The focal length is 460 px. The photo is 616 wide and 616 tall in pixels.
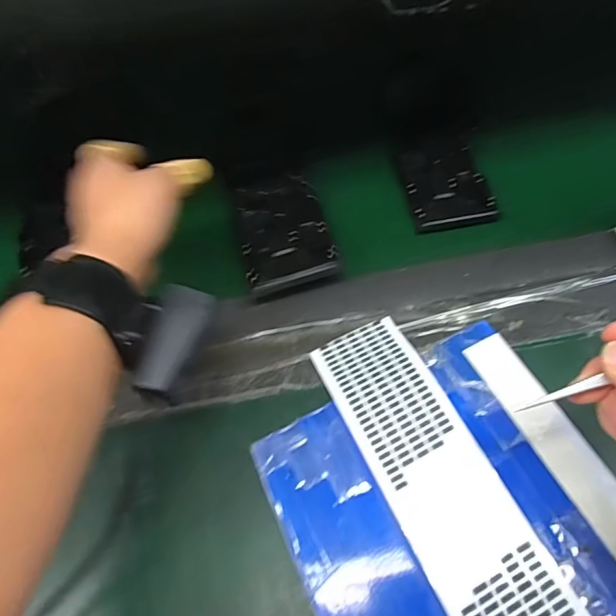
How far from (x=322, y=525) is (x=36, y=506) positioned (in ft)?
0.481

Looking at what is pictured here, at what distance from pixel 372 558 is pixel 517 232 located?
1745mm

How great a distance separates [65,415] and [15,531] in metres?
0.051

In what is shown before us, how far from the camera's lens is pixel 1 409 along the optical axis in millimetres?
213

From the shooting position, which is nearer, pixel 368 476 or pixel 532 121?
pixel 368 476

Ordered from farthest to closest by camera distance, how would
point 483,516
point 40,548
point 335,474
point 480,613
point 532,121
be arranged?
point 532,121
point 335,474
point 483,516
point 480,613
point 40,548

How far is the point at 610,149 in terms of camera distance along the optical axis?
1.426 metres

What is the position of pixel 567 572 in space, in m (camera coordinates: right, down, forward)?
(0.144, 0.147, 0.235)

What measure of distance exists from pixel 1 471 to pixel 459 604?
229 mm

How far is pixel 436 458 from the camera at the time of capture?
27.9 cm

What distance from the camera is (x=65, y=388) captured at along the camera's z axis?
0.236 metres

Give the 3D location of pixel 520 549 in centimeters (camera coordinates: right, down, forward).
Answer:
(12.1, 13.7, 24.4)

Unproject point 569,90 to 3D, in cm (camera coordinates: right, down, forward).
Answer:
(85.7, -71.1, 141.1)

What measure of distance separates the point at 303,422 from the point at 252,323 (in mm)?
91

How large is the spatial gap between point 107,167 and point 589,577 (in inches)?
15.08

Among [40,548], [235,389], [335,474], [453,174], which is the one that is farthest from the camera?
[453,174]

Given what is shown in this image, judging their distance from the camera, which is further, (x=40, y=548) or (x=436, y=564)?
(x=436, y=564)

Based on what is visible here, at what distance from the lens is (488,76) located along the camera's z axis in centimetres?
147.4

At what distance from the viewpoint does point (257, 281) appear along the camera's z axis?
360mm

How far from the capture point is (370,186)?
438 mm

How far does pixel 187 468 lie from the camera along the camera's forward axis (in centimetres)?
31.2

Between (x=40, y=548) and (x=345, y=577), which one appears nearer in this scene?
(x=40, y=548)

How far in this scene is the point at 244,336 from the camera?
35.6 cm
